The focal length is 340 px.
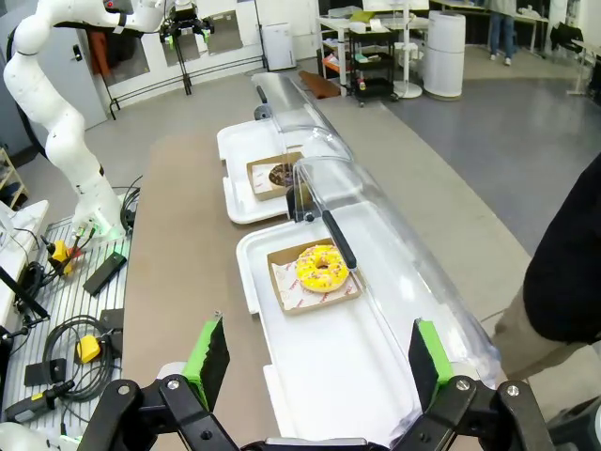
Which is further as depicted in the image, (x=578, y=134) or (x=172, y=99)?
(x=172, y=99)

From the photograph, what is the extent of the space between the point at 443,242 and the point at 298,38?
352.9 centimetres

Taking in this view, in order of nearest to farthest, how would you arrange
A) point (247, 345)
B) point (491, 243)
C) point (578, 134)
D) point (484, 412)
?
point (484, 412), point (247, 345), point (491, 243), point (578, 134)

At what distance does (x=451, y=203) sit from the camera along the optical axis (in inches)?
77.52

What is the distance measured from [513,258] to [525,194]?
2.092 ft

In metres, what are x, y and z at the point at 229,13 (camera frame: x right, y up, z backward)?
(-0.942, 2.719, -3.568)

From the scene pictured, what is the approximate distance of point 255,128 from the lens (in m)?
0.983

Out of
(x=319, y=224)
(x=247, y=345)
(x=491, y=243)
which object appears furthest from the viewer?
(x=491, y=243)

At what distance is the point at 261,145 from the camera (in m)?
0.916

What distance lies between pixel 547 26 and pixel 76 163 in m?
7.176

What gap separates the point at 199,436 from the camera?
0.071 meters

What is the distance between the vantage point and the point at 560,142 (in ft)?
7.888

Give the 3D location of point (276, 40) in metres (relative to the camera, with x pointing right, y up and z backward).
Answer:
(-0.354, 2.357, -3.743)

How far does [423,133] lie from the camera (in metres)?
2.580

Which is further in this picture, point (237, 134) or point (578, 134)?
point (578, 134)

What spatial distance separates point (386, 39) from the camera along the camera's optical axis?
279.6 centimetres

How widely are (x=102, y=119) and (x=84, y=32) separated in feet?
3.936

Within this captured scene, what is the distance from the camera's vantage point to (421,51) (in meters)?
3.084

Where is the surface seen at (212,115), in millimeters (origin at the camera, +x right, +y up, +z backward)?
(-926, 1170, -3191)

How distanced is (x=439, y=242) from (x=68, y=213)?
2794 millimetres

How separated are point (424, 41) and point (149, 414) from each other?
368.0cm

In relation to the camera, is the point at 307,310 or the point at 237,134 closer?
the point at 307,310

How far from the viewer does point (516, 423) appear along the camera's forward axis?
67mm
